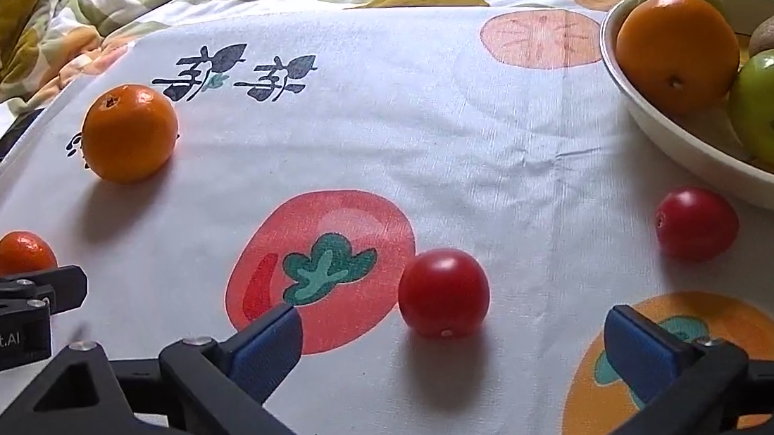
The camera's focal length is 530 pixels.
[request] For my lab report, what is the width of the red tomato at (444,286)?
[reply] Roughly 31 mm
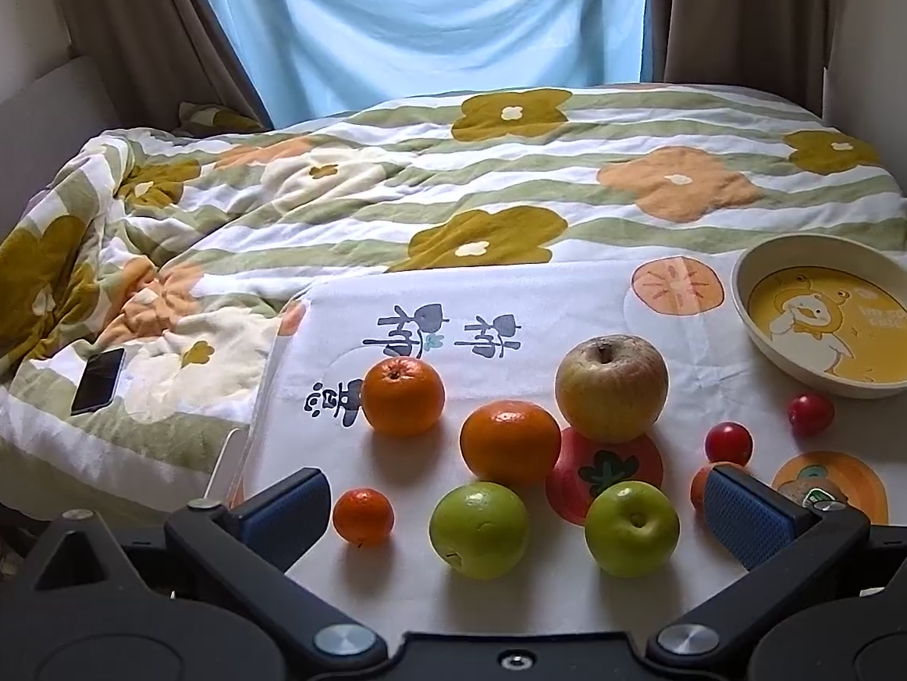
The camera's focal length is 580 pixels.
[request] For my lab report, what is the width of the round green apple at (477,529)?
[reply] Roughly 54 mm
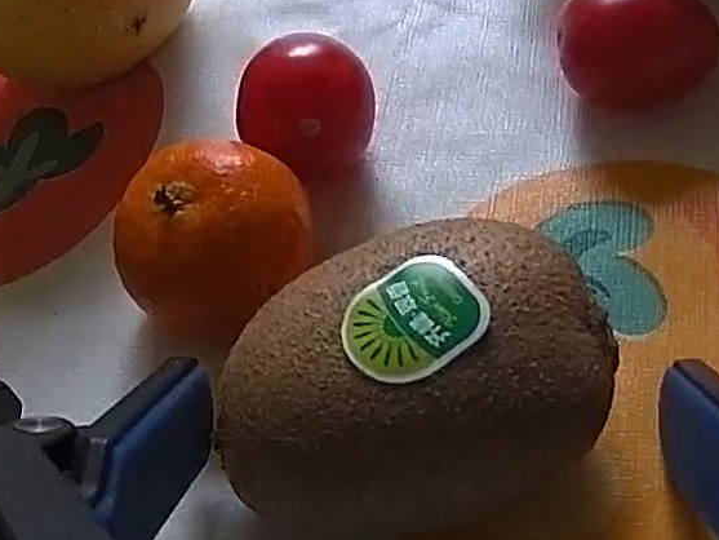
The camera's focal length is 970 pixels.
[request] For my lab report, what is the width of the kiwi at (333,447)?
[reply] Roughly 57 mm
